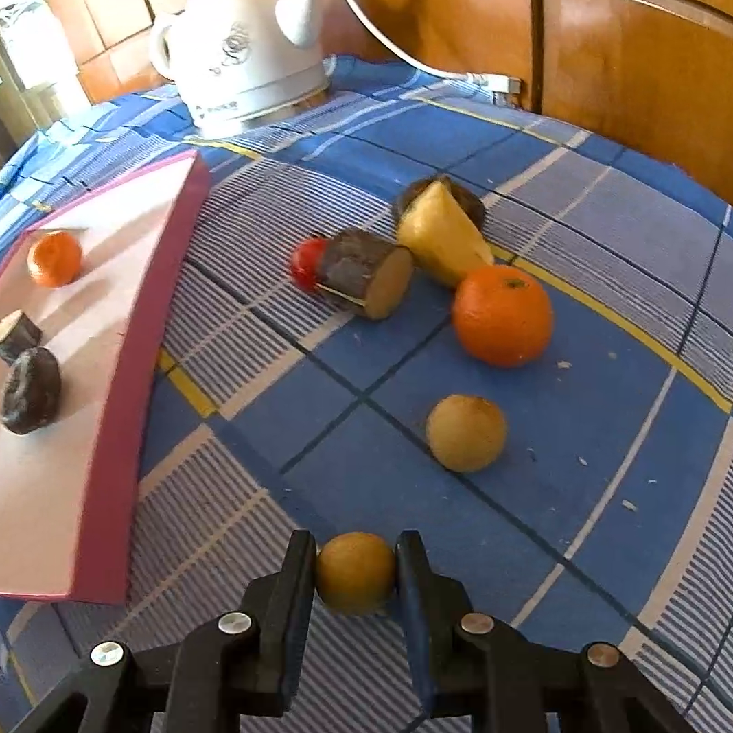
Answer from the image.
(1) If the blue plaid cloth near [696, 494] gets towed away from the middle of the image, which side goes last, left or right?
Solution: left
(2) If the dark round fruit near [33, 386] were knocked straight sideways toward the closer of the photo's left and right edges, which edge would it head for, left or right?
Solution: left
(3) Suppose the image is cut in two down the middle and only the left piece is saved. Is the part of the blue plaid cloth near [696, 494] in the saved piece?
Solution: no
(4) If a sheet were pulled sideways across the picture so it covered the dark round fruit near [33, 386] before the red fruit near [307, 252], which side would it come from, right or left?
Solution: left
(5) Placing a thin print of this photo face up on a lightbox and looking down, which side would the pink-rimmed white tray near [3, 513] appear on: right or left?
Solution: left
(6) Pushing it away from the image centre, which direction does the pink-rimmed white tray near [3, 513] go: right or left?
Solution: left
